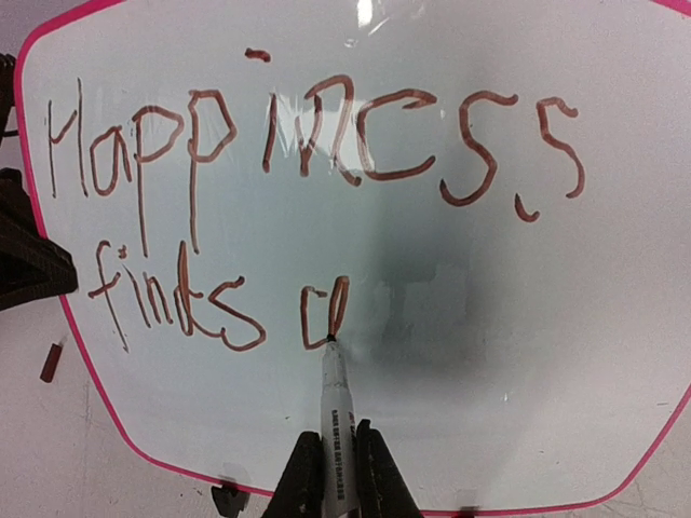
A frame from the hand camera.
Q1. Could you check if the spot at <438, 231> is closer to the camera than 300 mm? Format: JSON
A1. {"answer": true}

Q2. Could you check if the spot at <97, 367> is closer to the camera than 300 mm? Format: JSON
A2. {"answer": true}

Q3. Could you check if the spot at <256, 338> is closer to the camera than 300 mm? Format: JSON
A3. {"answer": true}

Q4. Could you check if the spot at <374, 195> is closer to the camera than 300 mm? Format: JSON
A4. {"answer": true}

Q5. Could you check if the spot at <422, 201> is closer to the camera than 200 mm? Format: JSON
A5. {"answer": true}

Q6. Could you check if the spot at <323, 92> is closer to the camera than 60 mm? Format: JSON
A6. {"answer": false}

